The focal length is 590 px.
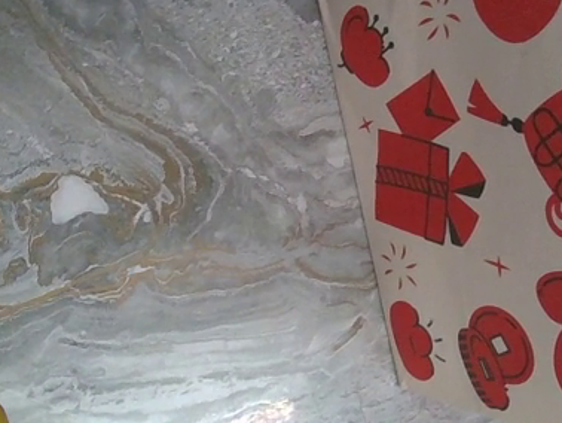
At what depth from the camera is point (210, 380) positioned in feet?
0.84

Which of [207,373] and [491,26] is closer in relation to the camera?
[491,26]

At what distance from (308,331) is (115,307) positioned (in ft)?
0.31

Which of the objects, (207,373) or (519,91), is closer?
(519,91)

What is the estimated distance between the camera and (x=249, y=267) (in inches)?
10.52

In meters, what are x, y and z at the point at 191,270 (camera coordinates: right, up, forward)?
(-0.039, -0.025, 0.253)

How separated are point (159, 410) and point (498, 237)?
0.16 metres

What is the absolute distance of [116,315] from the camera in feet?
0.77

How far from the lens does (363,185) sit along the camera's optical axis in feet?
0.97

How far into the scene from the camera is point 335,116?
0.967 feet

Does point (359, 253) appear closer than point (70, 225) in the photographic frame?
No

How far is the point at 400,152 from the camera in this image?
26.6 centimetres

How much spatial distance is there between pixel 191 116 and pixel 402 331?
151 mm

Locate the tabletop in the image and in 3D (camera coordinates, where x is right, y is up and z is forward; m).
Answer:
(107,228), at (-0.069, -0.007, 0.235)

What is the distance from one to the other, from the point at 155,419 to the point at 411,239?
0.14 m

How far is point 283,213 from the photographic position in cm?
27.7

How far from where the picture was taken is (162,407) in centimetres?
24.5

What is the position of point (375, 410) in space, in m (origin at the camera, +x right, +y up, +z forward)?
(0.049, -0.104, 0.304)
